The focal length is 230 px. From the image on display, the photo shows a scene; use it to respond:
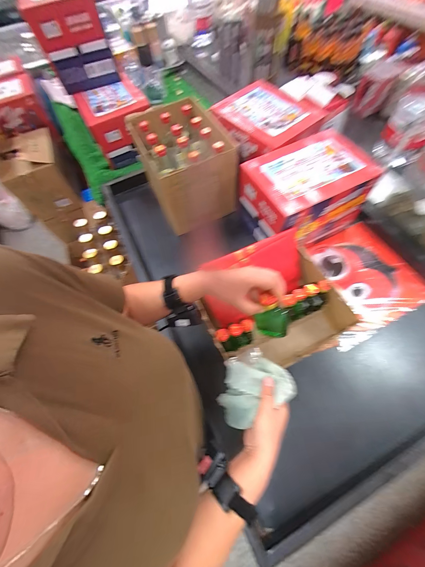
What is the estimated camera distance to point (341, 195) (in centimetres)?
59.1

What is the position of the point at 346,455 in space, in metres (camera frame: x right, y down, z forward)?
(0.314, 0.404, 0.534)

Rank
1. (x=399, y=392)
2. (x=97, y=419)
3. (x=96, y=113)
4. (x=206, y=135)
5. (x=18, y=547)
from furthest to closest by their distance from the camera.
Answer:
1. (x=96, y=113)
2. (x=206, y=135)
3. (x=399, y=392)
4. (x=97, y=419)
5. (x=18, y=547)

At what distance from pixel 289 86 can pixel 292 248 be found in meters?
0.724

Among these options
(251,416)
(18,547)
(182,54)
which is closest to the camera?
(18,547)

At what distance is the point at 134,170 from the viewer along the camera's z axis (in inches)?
35.18

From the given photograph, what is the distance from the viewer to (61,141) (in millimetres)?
1061

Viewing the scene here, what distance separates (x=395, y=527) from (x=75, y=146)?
2076 mm

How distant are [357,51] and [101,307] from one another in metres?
1.375

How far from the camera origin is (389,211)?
2.545 feet

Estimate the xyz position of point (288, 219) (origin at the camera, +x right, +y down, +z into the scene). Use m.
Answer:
(0.193, -0.163, 0.578)

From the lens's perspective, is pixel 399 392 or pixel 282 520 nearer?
pixel 282 520

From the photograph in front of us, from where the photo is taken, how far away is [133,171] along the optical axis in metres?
0.889

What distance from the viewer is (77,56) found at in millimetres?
733

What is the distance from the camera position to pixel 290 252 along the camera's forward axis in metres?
0.615

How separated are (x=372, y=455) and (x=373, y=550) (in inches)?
32.32

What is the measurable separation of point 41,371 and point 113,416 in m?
0.075

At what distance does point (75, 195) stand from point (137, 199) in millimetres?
444

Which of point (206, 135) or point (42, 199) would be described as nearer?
point (206, 135)

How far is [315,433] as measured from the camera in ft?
1.871

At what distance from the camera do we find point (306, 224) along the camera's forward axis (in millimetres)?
628

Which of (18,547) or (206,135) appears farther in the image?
(206,135)

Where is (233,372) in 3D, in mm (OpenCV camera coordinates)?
(44, 185, 476)
